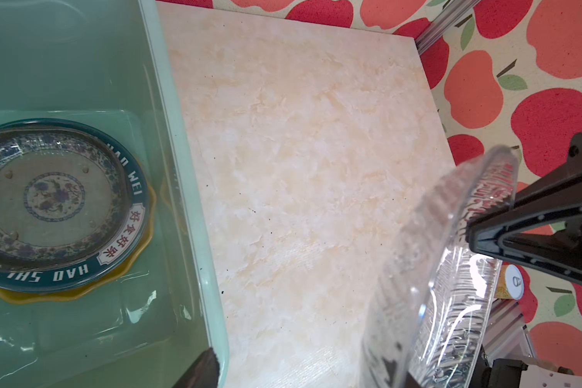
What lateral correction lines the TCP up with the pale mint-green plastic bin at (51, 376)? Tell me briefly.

About 27.1 cm left.

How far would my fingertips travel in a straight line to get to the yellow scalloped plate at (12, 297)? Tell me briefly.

34.4 cm in a straight line.

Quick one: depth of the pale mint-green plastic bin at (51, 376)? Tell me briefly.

Roughly 28.9 cm.

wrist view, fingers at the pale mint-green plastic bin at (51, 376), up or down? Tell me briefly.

I'd say down.

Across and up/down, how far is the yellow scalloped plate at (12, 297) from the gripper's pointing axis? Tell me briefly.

Move 29.2 cm left and 10.5 cm down.

